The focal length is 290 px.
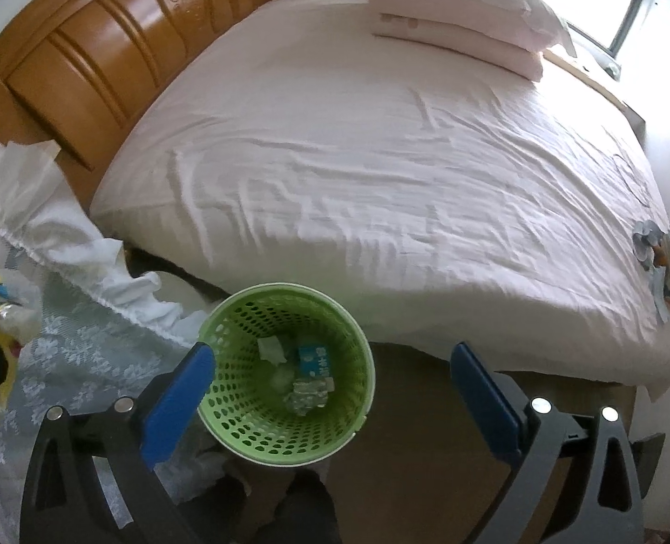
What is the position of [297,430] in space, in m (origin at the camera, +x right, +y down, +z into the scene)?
(-0.069, 0.297, 0.476)

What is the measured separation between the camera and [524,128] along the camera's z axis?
0.58m

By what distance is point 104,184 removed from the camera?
539 mm

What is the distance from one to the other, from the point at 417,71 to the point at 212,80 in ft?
1.94

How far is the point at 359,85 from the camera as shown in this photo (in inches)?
24.20

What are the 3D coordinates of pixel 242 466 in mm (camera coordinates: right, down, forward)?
(-302, 643, 753)

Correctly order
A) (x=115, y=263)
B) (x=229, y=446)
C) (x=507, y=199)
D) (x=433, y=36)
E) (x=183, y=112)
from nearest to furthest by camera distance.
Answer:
(x=115, y=263) → (x=229, y=446) → (x=507, y=199) → (x=183, y=112) → (x=433, y=36)

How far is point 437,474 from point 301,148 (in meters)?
1.04

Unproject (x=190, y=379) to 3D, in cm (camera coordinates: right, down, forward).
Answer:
(-5.4, 4.1, 9.3)

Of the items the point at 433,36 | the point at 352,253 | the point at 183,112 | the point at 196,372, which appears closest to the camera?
the point at 196,372

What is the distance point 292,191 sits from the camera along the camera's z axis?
0.50 metres

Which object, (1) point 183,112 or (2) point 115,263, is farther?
(1) point 183,112

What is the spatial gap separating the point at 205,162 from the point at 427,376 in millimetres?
871

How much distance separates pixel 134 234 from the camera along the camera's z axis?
0.52 metres

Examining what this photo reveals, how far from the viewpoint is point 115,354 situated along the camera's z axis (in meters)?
0.30

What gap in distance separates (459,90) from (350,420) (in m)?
0.82

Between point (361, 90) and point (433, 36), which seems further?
point (433, 36)

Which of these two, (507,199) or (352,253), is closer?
(352,253)

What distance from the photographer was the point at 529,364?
21.80 inches

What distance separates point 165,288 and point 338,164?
1.322ft

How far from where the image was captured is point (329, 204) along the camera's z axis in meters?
0.49

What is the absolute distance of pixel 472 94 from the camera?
2.026 feet

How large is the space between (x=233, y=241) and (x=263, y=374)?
0.968 feet
